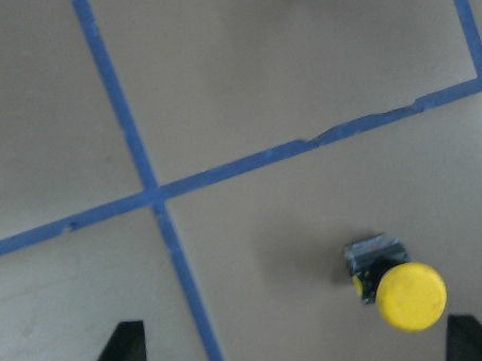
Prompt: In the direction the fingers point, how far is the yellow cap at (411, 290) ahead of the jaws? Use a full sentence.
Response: The approach depth from the fingertips to the yellow cap at (411, 290) is about 10.2 centimeters.

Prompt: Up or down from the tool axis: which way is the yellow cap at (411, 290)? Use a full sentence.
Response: In the gripper's frame, pointing straight at the yellow cap at (411, 290) requires the gripper to move down.

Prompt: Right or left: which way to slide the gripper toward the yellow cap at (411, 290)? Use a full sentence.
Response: In this image, the yellow cap at (411, 290) sits on the gripper's right.

